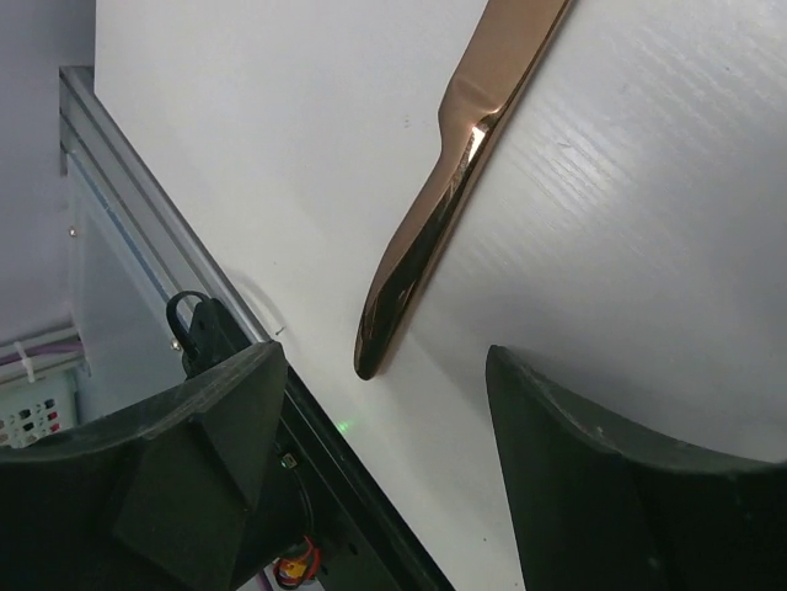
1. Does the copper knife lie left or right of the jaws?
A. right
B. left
A. right
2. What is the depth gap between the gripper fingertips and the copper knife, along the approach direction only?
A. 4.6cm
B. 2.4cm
A. 4.6cm
